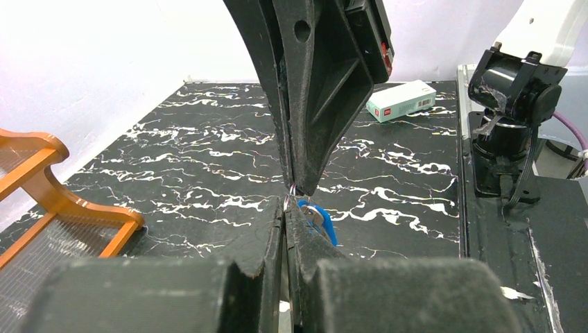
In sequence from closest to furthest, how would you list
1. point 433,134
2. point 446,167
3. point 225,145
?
point 446,167, point 433,134, point 225,145

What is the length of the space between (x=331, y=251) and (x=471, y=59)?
0.713 meters

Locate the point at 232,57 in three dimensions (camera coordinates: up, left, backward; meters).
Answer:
(0.304, 0.153, -0.817)

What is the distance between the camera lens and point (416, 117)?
548 millimetres

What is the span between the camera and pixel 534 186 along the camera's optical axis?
378 mm

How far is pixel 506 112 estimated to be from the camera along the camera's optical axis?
0.364 meters

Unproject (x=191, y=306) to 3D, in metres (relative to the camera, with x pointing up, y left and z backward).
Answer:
(-0.014, 0.010, -0.030)

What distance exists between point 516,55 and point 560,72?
0.051 m

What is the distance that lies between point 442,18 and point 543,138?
30.5cm

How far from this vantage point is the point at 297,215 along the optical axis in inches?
4.59

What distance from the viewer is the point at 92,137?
66.0 cm

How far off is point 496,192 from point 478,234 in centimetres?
7.2

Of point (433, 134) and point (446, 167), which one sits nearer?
point (446, 167)

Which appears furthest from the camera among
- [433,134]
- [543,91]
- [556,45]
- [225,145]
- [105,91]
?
[105,91]

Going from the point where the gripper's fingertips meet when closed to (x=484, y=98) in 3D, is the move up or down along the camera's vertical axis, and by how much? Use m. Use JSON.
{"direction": "up", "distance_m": 0.108}

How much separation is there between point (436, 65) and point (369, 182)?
39.2 centimetres

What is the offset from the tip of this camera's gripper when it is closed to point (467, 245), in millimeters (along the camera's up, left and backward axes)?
(-70, -209, -194)

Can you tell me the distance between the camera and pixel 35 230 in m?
0.458

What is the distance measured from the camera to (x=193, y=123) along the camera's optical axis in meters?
0.684

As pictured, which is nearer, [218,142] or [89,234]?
[89,234]

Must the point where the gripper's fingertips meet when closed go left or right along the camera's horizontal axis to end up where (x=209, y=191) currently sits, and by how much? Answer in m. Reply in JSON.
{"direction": "left", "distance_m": 0.127}

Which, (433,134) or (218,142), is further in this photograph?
(218,142)

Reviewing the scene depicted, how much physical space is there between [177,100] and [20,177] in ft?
1.650

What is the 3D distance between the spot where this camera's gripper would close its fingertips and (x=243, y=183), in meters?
0.353

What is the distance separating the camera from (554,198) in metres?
0.366

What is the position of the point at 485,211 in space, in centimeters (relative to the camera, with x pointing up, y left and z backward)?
(-5.3, -24.7, -37.3)

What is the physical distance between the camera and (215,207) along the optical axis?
0.463 metres
